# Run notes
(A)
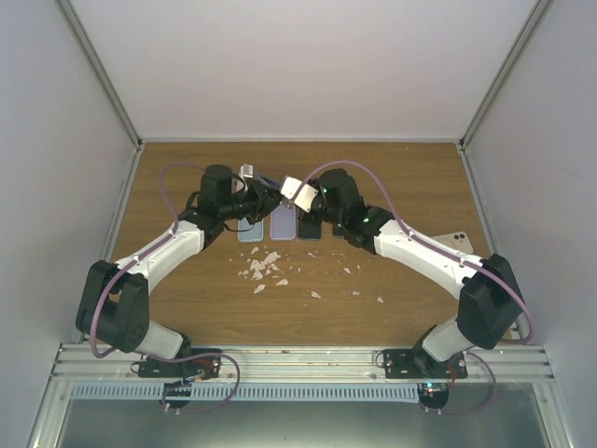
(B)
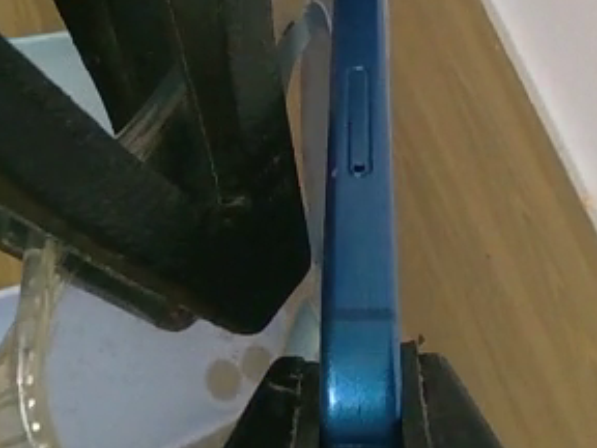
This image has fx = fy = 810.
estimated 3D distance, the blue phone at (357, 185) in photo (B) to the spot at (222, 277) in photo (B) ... 1.9 cm
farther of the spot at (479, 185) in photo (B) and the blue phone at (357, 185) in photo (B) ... The spot at (479, 185) in photo (B)
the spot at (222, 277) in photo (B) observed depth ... 9.8 cm
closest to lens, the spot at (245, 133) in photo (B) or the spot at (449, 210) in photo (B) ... The spot at (245, 133) in photo (B)
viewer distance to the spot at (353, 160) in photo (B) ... 9.7 cm
